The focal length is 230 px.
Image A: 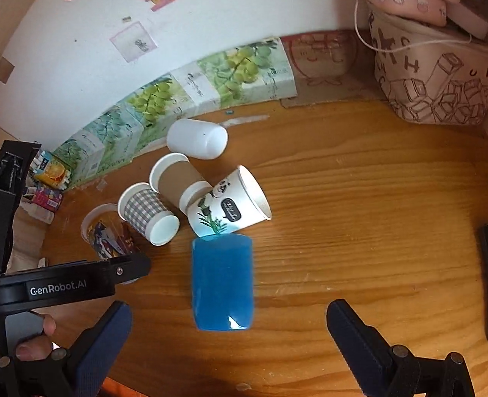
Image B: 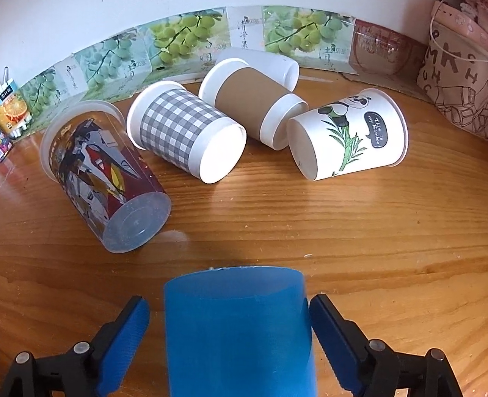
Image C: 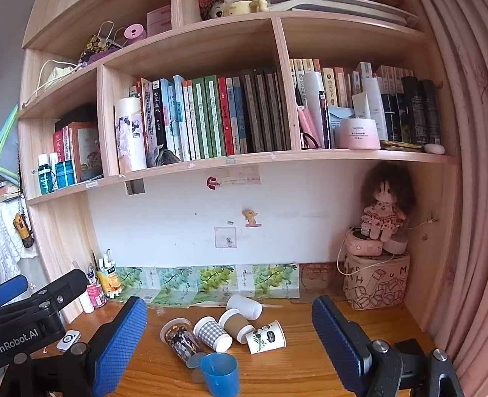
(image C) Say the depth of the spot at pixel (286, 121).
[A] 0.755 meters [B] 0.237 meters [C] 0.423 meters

C

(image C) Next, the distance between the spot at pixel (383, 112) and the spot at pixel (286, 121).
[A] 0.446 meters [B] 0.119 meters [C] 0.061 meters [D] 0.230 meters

D

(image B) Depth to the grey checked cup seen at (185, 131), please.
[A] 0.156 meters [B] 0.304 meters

A

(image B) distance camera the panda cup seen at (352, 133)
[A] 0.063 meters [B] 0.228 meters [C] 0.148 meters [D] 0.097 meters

C

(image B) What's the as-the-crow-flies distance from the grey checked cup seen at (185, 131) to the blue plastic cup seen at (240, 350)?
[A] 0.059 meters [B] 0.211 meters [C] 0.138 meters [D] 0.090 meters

C

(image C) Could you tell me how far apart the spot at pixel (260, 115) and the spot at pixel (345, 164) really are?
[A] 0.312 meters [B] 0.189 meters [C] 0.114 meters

A

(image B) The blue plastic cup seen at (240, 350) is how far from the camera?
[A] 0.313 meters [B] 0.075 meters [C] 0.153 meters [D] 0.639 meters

B

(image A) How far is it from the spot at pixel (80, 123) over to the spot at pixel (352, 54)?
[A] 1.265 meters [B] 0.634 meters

B

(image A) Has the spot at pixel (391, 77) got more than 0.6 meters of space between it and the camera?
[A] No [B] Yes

A

